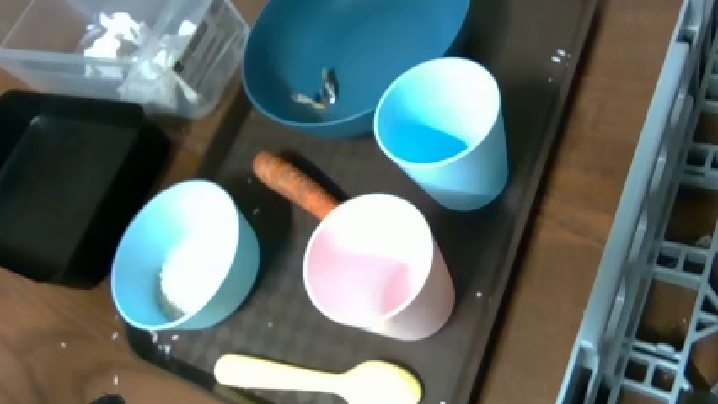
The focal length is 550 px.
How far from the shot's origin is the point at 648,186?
24.4 centimetres

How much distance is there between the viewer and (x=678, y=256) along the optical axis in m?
0.30

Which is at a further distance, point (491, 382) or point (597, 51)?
point (597, 51)

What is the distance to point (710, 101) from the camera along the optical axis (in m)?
0.33

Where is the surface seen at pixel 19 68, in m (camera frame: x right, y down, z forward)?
(-0.355, -0.139, 0.604)

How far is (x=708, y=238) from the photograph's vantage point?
301mm

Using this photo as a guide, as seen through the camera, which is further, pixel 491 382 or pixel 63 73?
pixel 63 73

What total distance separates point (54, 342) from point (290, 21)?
0.36 meters

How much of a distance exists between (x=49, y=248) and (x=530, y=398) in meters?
0.49

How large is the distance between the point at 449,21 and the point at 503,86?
0.07 m

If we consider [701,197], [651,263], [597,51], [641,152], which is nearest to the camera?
[641,152]

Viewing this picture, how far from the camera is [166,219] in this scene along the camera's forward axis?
45.2cm

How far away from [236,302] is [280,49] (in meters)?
0.23

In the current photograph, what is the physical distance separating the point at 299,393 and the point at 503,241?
0.566 feet

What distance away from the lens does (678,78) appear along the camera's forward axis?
0.837 ft

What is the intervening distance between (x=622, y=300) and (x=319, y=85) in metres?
0.33

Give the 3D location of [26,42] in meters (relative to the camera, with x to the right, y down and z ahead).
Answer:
(-0.387, -0.185, 0.673)

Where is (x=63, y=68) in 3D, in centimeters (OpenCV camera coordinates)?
(-28.0, -12.6, 54.5)

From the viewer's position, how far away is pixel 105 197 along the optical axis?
49.8 cm

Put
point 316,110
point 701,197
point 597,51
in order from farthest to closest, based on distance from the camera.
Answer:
point 316,110 > point 597,51 > point 701,197

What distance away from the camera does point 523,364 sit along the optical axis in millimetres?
319

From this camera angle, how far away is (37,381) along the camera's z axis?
0.49 metres
